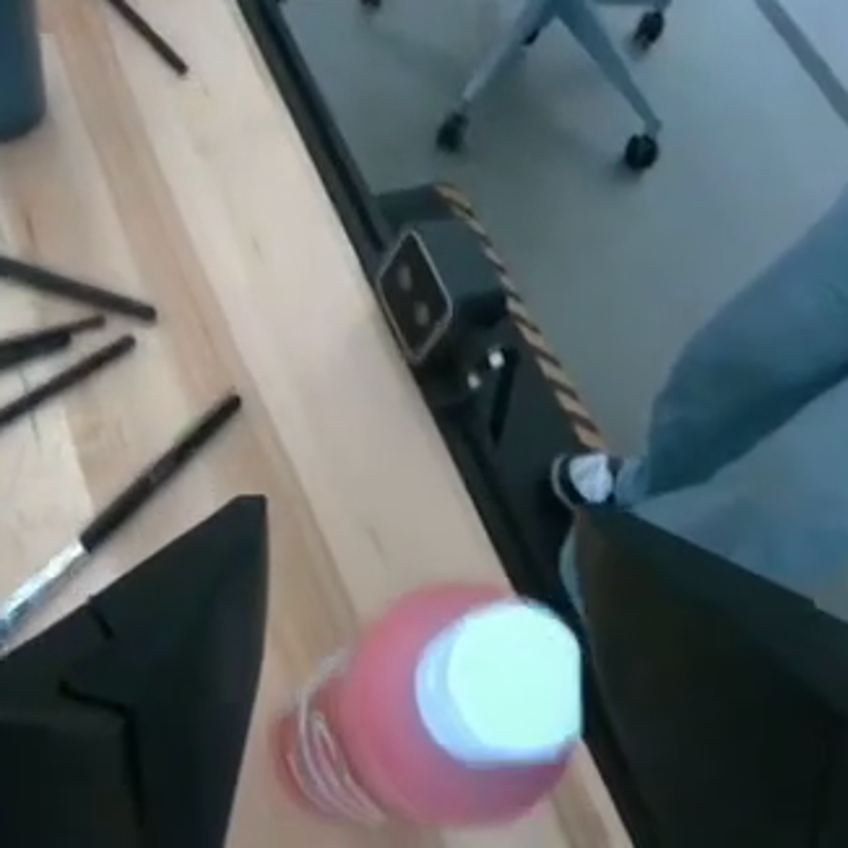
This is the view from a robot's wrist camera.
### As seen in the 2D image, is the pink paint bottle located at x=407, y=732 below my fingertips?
yes

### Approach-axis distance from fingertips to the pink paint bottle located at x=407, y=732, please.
around 3.6 centimeters

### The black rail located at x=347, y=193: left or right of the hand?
left

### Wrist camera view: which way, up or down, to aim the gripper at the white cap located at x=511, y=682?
down

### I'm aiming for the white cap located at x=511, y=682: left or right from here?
right

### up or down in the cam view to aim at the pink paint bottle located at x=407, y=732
down

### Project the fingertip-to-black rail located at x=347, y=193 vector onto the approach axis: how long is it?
around 31.4 centimeters

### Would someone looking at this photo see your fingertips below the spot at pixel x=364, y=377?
yes

